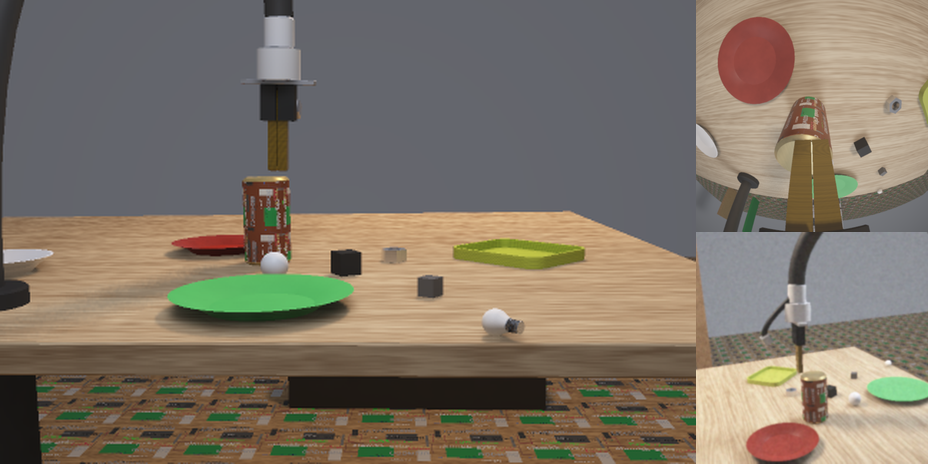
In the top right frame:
### Going 9in along the direction the fingers point: short of the cube seen at x=882, y=171 still? (yes/no)
No.

### By how much should the gripper move forward to bring its tips level with the block seen at x=862, y=147 in inches? Leave out the unit.
3.7

### what correction lines the end effector up with the can? horizontal and vertical
In inches, please. Leave out the unit. Positive means right and up.
[-0.3, 0.0]

### What's the sideways correction so the jaws line up with the cube seen at x=882, y=171 in inches? Leave out the unit. Count right as positive.
8.9

### Alignment to the block seen at x=862, y=147, two components please: lateral and vertical. In inches, please. Leave out the unit. Positive means right and up.
[4.4, -4.2]

### Which way must you shift to be aligned with the plate seen at x=756, y=60: left or right?
left

### right shift needed to reach the nut? (yes/no)
Yes.

### Need depth of the nut from the camera. In inches, please. Leave out the unit.
8.4

